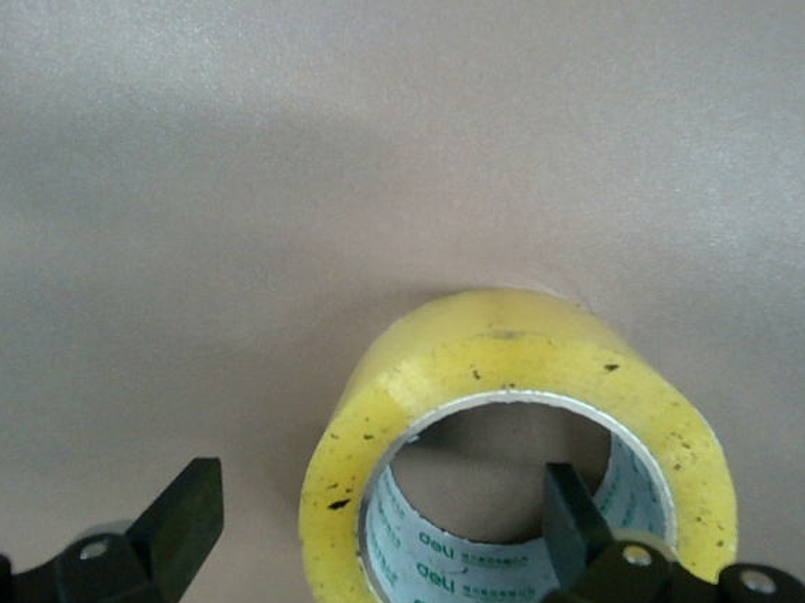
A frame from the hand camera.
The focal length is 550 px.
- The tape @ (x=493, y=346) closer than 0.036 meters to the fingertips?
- no
